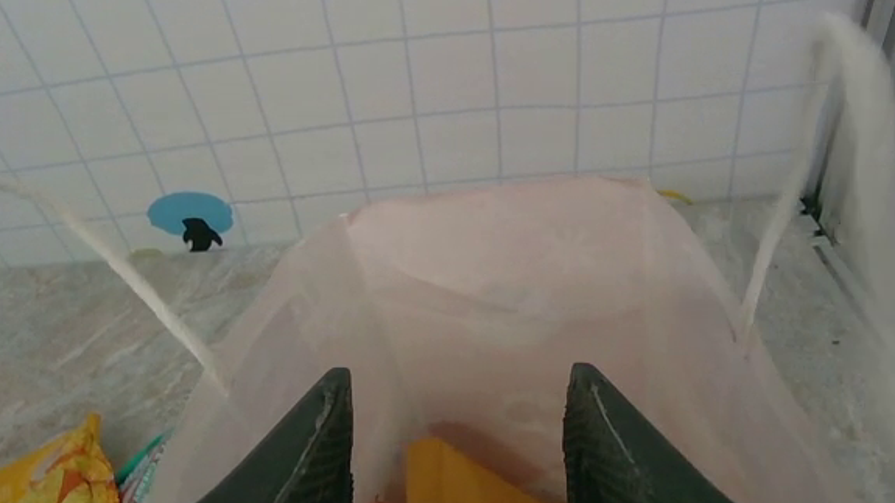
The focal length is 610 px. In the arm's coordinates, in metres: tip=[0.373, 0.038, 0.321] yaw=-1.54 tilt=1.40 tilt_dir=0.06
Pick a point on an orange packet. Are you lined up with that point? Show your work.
Orange packet: pixel (473, 499)
Where the gripper would land, going straight down: below the picture
Offset right in the picture ≈ -0.018 m
Offset up in the picture ≈ 0.070 m
Picture right, in the arm's axes = (cos(yaw), sin(yaw)) = (cos(-1.54), sin(-1.54)) = (0.031, -1.000)
Picture up, in the arm's axes = (-sin(yaw), cos(yaw)) = (1.000, 0.031)
Move = offset right × picture right + offset up × picture up = -0.018 × (0.031, -1.000) + 0.070 × (1.000, 0.031) = (0.069, 0.020) m
Target = tip + move = (0.373, 0.038) + (0.069, 0.020) = (0.442, 0.058) m
Length of the move = √(0.069² + 0.020²) = 0.072 m
Lined up (within 0.02 m)? 0.072 ≥ 0.02, so no
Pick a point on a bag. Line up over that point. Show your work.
Bag: pixel (489, 268)
Where the gripper would land, going straight down: below the picture
Offset right in the picture ≈ 0.000 m
Offset up in the picture ≈ 0.109 m
Picture right, in the arm's axes = (cos(yaw), sin(yaw)) = (cos(-1.54), sin(-1.54)) = (0.031, -1.000)
Picture up, in the arm's axes = (-sin(yaw), cos(yaw)) = (1.000, 0.031)
Move = offset right × picture right + offset up × picture up = 0.000 × (0.031, -1.000) + 0.109 × (1.000, 0.031) = (0.109, 0.003) m
Target = tip + move = (0.373, 0.038) + (0.109, 0.003) = (0.482, 0.041) m
Length of the move = √(0.109² + 0.003²) = 0.109 m
Already lined up (within 0.02 m)? 0.109 ≥ 0.02, so no
